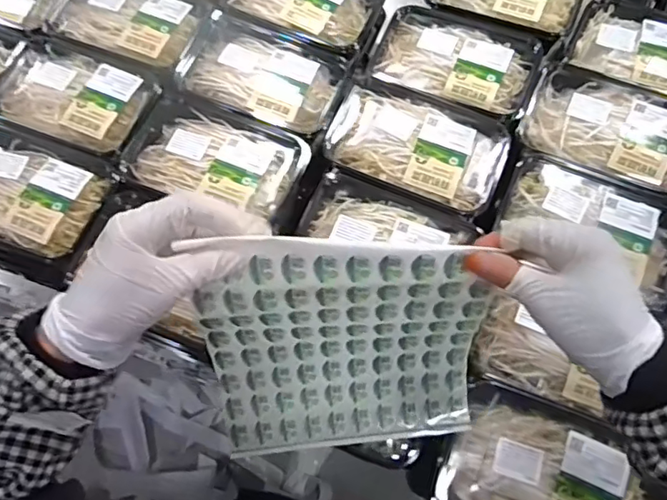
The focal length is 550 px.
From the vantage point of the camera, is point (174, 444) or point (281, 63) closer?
point (281, 63)

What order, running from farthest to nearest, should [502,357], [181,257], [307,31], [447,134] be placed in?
[307,31], [447,134], [502,357], [181,257]

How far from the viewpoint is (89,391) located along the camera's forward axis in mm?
335

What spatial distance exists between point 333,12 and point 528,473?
556mm

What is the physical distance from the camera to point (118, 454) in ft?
4.986

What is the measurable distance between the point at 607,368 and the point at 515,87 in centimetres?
41.6

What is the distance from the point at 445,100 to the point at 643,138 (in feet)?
0.709

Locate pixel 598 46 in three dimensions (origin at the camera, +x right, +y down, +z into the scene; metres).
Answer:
(0.321, -0.247, 0.663)

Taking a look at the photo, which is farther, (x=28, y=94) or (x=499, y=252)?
(x=28, y=94)

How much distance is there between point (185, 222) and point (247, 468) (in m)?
1.352

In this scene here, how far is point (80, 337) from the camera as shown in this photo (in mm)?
317

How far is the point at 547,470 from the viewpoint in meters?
0.480

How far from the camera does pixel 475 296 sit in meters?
0.384

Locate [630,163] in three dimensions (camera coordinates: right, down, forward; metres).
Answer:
(0.318, -0.093, 0.583)

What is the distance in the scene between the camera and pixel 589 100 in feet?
2.023

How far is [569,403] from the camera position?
19.89 inches

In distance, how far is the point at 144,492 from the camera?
149.1 centimetres

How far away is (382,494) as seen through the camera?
1502 mm

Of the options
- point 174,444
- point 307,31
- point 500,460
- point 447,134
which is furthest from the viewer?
point 174,444

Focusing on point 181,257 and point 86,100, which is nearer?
point 181,257

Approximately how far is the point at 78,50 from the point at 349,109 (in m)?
0.350

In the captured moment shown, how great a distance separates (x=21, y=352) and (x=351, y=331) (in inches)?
8.69

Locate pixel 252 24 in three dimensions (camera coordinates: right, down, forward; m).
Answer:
(-0.098, -0.274, 0.664)
